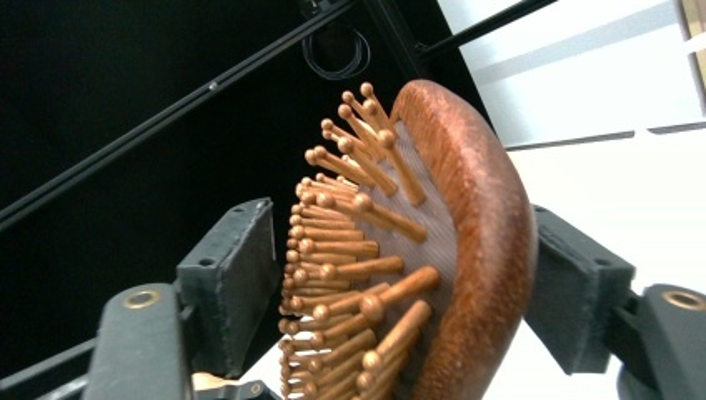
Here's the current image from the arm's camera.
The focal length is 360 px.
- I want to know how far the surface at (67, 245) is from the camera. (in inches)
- 41.4 in.
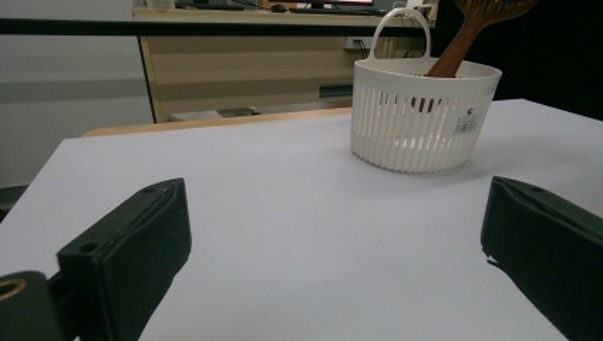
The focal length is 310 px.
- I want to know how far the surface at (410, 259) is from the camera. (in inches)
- 8.5 in.
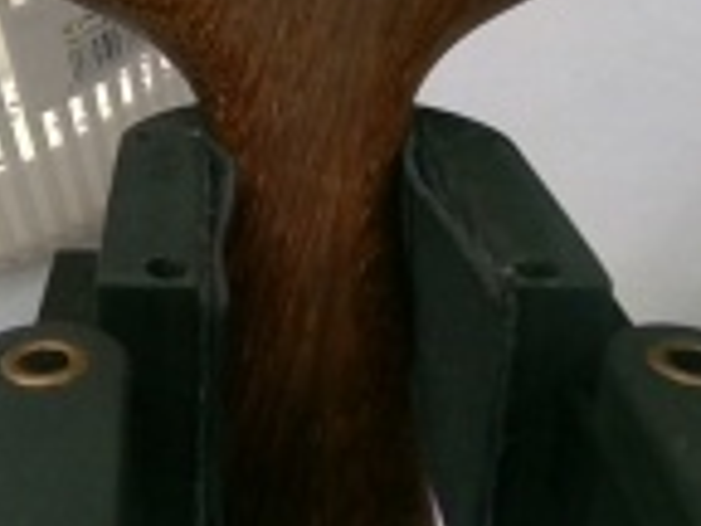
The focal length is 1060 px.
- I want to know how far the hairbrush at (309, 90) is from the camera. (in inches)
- 3.3 in.
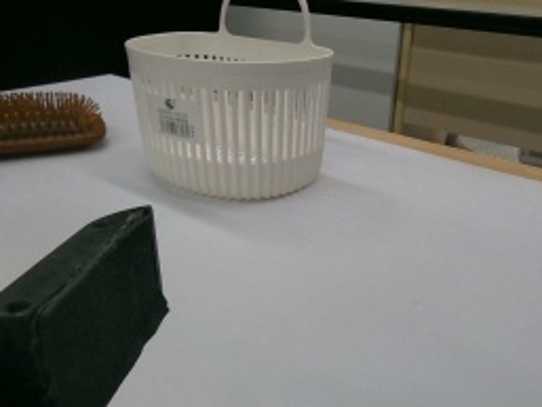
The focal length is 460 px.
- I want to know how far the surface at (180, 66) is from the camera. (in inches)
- 11.7 in.
